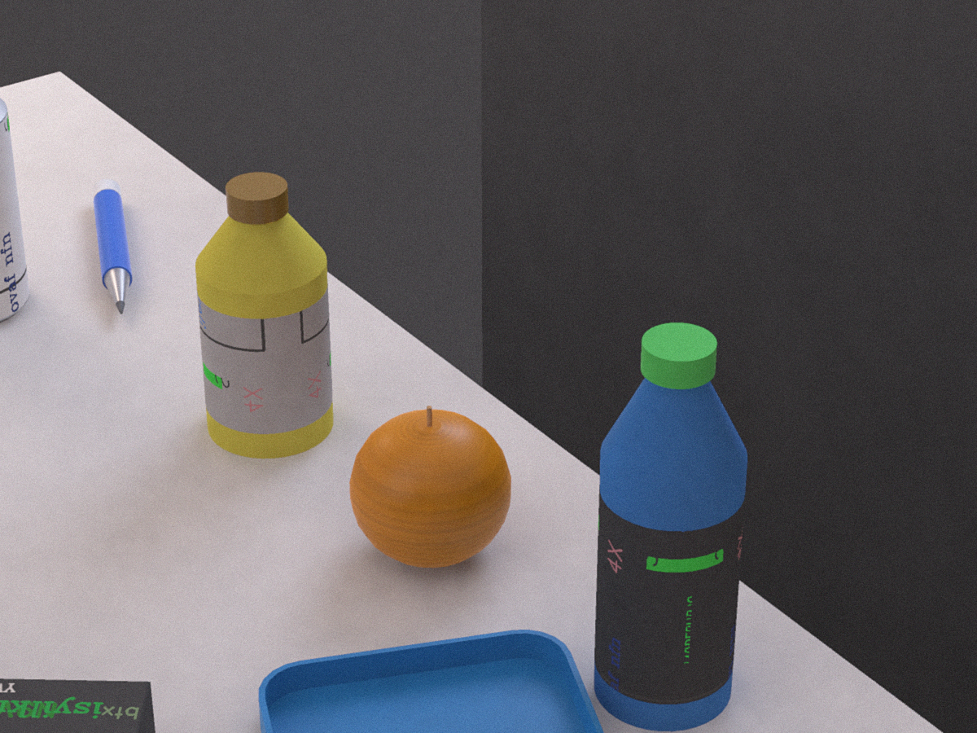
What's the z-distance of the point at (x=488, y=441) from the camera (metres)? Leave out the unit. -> 1.09
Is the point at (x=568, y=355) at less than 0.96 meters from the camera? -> no
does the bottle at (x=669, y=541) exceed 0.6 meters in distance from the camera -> yes
